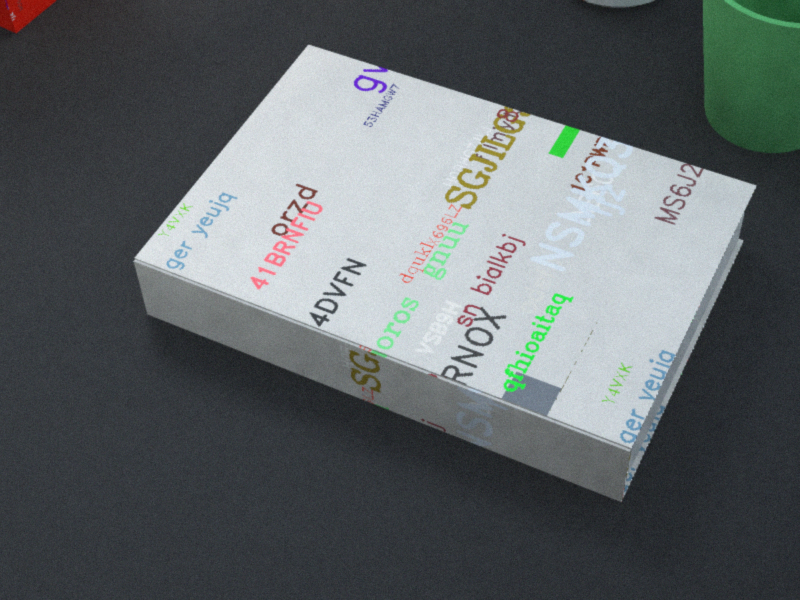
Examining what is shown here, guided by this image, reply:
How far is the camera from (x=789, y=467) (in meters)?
0.542

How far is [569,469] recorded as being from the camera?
535 millimetres

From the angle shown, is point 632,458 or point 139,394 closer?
point 632,458

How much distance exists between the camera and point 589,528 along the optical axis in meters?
0.528

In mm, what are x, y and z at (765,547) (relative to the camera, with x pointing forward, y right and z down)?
(521, 133, 90)

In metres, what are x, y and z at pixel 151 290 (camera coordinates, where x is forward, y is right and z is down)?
(0.584, -0.101, -0.004)

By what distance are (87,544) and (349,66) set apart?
0.244 meters

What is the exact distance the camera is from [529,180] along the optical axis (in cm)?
59.5

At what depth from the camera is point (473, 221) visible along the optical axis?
0.581 meters

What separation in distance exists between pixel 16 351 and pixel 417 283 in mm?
169

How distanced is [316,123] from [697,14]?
0.710ft

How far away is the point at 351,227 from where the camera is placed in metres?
0.580

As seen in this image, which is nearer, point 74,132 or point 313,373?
point 313,373

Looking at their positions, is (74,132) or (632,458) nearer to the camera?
(632,458)

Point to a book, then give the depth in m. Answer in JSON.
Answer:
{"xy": [453, 263], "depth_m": 0.567}

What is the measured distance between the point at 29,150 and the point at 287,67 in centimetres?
12.9

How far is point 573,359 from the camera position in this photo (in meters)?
0.534

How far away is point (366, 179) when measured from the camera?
1.961 feet
